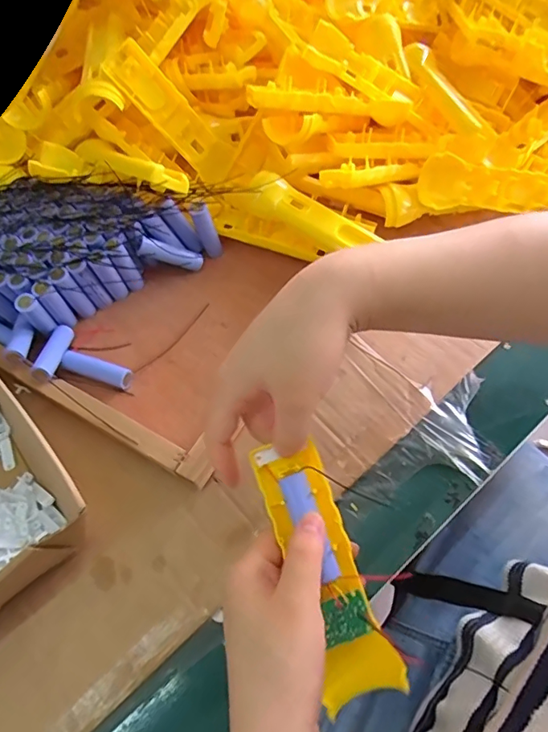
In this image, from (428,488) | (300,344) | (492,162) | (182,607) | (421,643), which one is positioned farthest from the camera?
(492,162)

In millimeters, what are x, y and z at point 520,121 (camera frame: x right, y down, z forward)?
(275, -272, 558)

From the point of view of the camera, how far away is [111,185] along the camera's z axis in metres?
0.492

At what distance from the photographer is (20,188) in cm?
50.1

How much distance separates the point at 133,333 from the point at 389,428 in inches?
10.01

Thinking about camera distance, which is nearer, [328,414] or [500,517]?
[328,414]

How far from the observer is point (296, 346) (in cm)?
28.8

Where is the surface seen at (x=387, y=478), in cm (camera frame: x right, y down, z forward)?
(9.4, 9.3, 41.5)

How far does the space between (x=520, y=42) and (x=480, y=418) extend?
0.393 m

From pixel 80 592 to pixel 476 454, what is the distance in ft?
1.104

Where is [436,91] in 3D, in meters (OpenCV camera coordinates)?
(0.166, -0.280, 0.510)

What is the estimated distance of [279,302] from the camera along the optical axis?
0.286m

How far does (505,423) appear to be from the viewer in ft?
1.441

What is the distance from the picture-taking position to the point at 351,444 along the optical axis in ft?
1.379

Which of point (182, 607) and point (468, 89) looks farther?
point (468, 89)

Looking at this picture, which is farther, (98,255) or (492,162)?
(492,162)

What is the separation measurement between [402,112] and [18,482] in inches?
19.49

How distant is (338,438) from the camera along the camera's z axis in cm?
42.2

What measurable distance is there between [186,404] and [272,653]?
22.5 centimetres

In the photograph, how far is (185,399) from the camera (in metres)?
0.437

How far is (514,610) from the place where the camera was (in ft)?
1.295

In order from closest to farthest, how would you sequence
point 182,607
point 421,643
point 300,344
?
point 300,344 < point 182,607 < point 421,643

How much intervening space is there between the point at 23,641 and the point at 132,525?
0.109 metres
